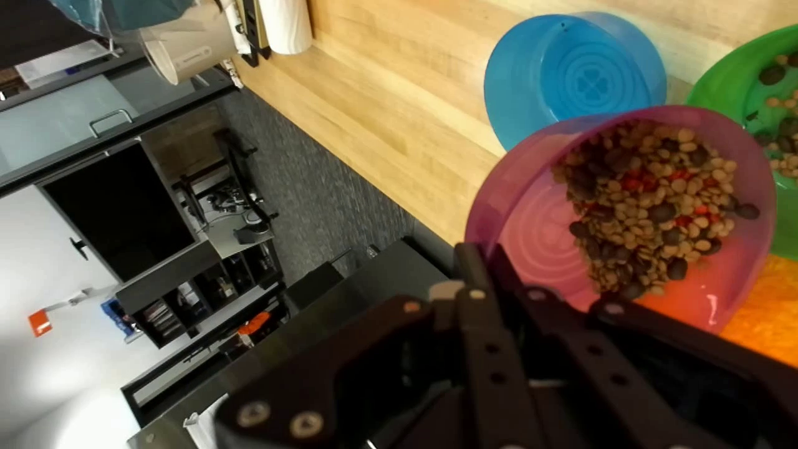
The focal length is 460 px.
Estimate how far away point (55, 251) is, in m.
3.65
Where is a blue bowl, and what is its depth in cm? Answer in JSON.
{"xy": [567, 80], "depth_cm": 33.0}
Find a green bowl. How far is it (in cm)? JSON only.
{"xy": [719, 86], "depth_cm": 23.7}
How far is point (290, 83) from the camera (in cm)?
67.8
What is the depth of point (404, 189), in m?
0.59
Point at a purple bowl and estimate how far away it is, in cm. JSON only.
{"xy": [539, 231], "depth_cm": 20.5}
